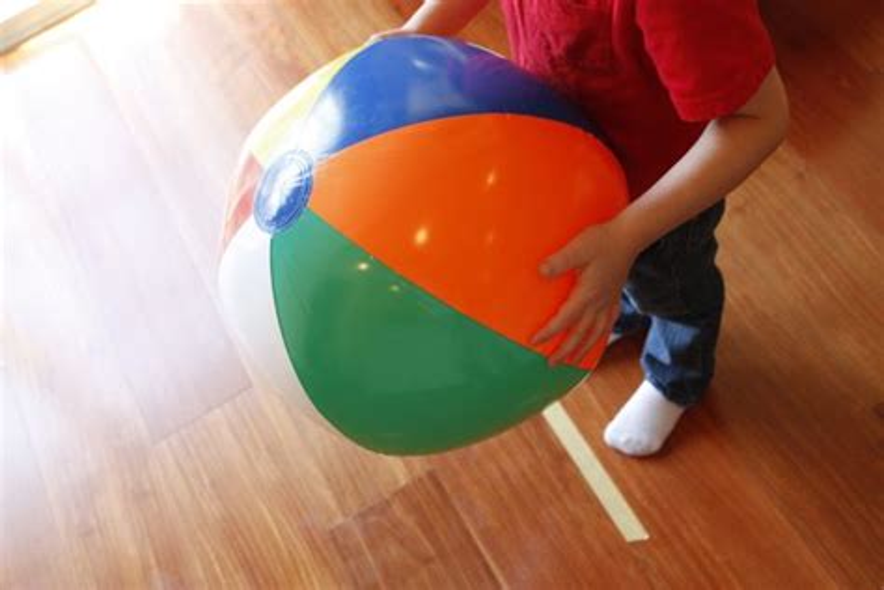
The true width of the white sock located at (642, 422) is 0.2ft.
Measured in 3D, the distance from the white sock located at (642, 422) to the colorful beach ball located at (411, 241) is 1.9ft.
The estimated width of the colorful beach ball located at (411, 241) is 1.1ft.
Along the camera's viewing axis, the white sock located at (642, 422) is 5.0ft out.
